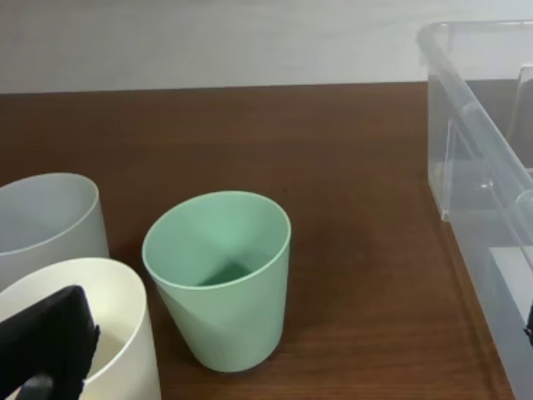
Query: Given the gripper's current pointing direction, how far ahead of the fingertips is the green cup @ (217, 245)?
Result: Approx. 16.2cm
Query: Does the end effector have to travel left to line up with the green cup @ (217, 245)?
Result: Yes
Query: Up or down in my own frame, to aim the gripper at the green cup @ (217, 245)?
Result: Down
